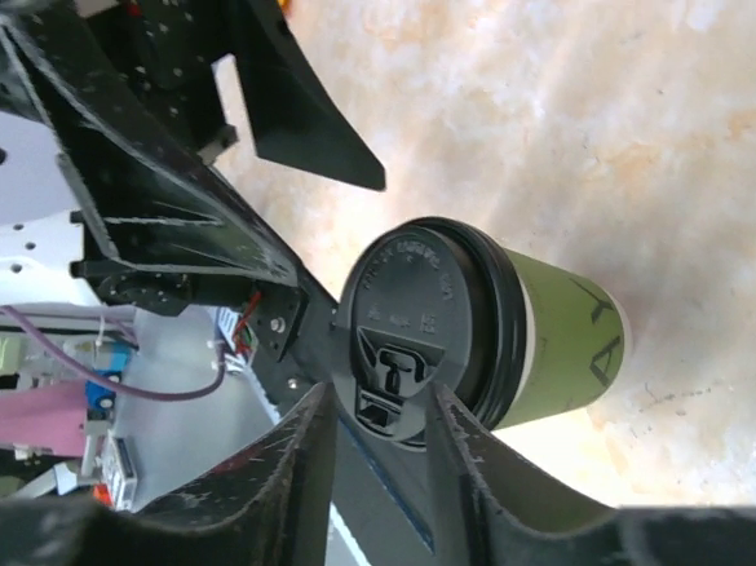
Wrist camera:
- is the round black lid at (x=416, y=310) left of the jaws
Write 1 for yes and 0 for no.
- 0
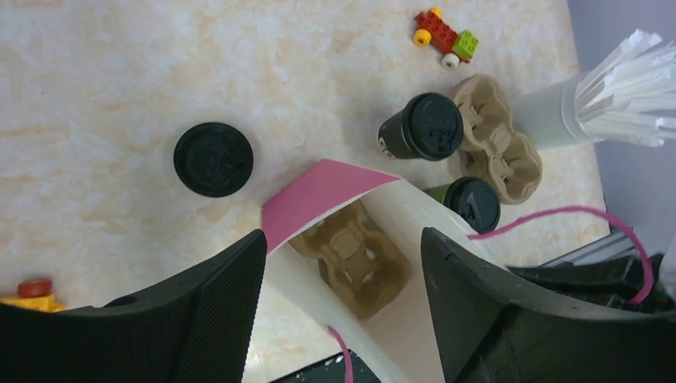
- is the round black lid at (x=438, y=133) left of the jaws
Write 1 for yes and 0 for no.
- 0
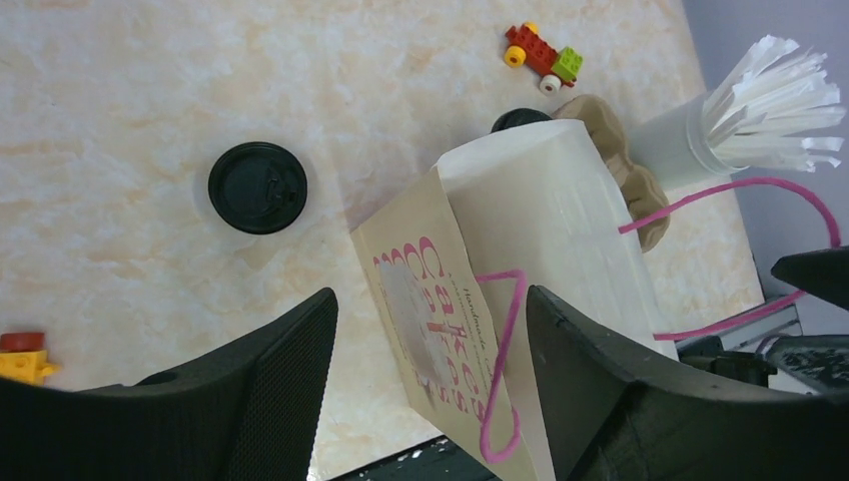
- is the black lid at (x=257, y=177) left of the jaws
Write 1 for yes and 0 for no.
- 1
